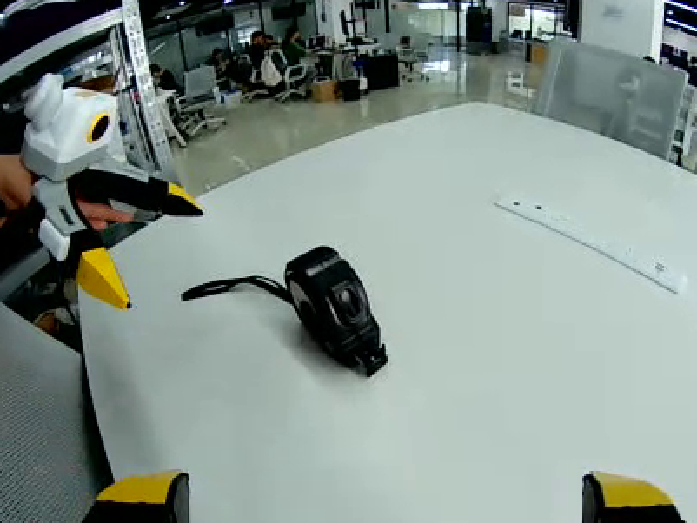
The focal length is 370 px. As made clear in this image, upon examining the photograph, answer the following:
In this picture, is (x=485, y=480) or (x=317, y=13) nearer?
(x=485, y=480)

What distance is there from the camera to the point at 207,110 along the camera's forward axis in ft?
16.258

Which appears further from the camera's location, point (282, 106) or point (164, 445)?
point (282, 106)

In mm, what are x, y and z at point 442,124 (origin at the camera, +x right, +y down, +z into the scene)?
(226, -347, 856)

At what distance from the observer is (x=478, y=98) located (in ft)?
13.602

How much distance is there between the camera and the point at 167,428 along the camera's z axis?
27.6 cm

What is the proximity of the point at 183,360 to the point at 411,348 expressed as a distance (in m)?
0.227

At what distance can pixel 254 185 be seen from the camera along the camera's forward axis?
2.192 feet

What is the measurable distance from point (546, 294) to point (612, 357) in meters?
0.101

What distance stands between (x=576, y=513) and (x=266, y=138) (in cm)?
393.4

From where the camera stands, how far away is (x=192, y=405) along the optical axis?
0.294 metres

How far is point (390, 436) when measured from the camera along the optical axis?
0.251m

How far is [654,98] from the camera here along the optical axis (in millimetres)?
672

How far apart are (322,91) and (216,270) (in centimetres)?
476.9

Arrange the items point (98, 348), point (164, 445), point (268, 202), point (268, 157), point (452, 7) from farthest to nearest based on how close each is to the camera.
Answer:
point (452, 7), point (268, 157), point (268, 202), point (98, 348), point (164, 445)

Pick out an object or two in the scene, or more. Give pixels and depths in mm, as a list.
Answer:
- tape (334,306): 288 mm

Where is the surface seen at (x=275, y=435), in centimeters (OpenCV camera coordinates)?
(-5.9, 13.5, 26.3)

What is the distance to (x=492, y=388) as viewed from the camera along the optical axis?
0.271 metres
